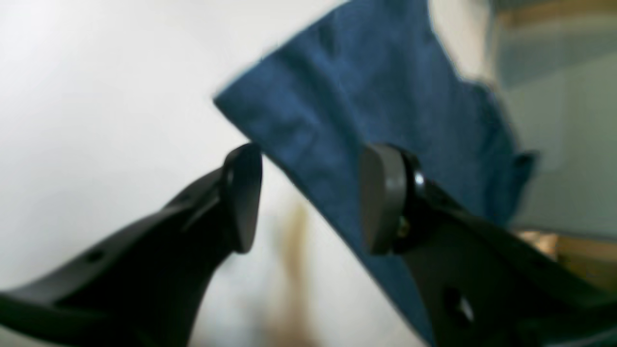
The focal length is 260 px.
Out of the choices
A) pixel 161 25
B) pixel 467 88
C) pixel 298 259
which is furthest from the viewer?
pixel 467 88

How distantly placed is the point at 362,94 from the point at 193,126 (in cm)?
13.5

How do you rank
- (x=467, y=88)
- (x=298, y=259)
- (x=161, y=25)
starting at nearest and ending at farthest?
(x=161, y=25) < (x=298, y=259) < (x=467, y=88)

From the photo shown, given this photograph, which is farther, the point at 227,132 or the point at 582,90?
the point at 582,90

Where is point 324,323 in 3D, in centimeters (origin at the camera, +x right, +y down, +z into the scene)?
(0.7, 10.2, 18.1)

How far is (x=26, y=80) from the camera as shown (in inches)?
3.54

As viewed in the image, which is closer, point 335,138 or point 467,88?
point 335,138

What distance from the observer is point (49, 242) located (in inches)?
3.67

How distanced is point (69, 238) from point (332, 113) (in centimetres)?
15.5

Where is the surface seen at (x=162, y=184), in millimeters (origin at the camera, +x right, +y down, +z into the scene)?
(-68, 4, 118)

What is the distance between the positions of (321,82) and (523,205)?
1.445ft

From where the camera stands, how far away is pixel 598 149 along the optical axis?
0.39m

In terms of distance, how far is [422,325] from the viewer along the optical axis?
255 mm

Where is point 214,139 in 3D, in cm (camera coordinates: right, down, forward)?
(-5.1, -1.9, 13.4)

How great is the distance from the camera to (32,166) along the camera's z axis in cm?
9.1

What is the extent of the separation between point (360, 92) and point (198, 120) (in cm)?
12.9

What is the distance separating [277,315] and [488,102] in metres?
0.44

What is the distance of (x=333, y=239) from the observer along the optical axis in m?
0.19

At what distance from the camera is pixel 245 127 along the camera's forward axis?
143 mm

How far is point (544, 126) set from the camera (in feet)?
1.45

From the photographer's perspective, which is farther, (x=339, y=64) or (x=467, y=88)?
(x=467, y=88)

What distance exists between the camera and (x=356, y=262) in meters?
0.20

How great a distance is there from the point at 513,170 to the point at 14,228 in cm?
56.6
